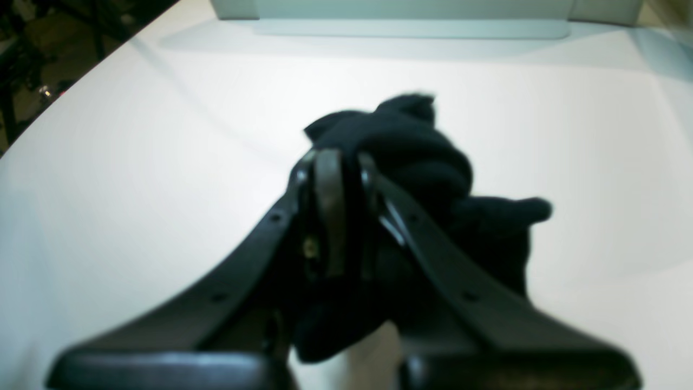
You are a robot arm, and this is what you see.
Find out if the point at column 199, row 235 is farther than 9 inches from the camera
yes

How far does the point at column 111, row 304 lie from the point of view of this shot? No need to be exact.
approximately 10 inches

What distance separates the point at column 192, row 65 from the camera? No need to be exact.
approximately 20 inches

